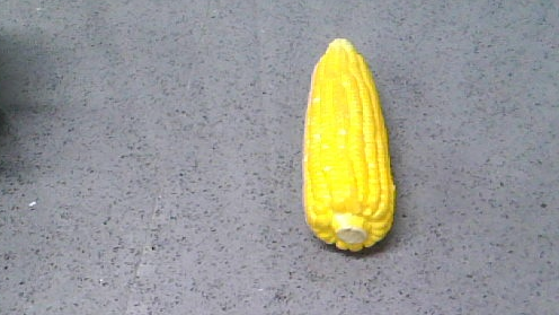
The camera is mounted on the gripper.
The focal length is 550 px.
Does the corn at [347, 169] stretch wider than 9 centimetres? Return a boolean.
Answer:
false
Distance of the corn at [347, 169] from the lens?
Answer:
approx. 29.8 centimetres
